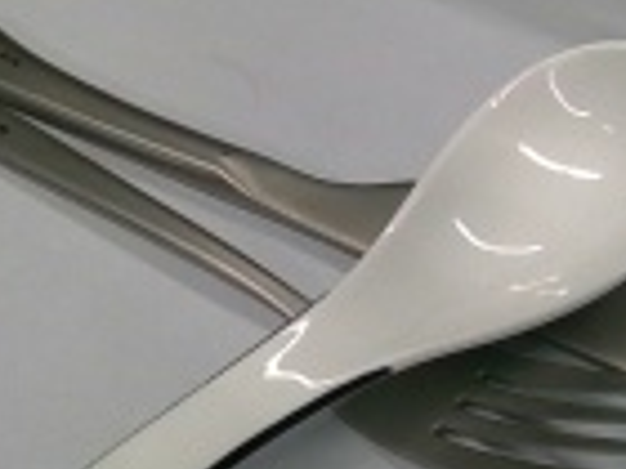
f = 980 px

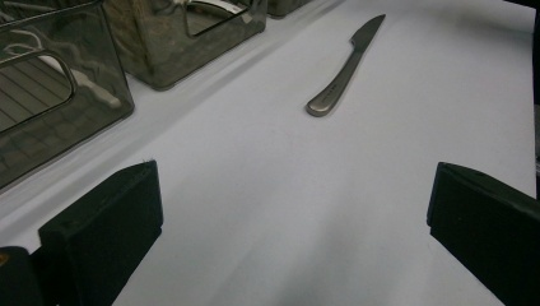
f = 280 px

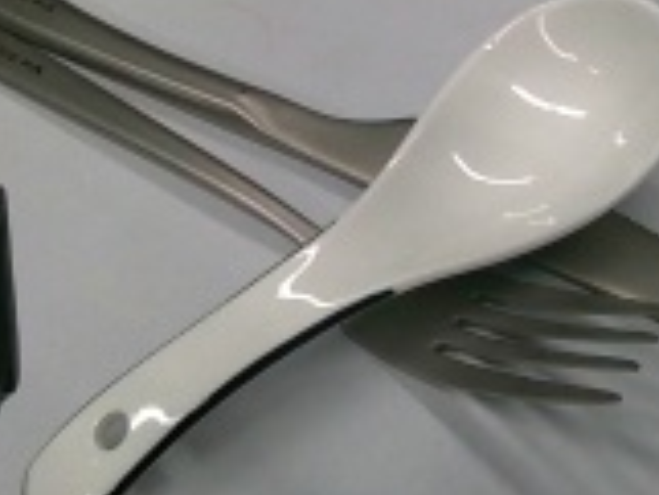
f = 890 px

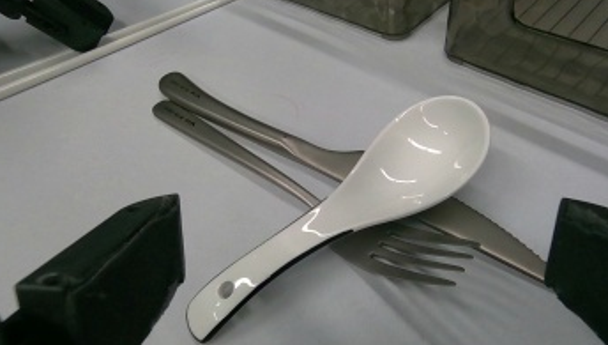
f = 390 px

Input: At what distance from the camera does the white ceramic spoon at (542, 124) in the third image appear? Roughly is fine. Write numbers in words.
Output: Fifteen centimetres
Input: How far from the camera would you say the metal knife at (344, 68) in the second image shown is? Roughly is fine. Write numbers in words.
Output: Twenty-six centimetres
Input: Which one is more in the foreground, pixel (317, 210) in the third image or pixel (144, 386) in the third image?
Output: Pixel (144, 386) in the third image
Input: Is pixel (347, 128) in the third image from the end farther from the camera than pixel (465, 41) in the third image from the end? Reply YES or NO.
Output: NO
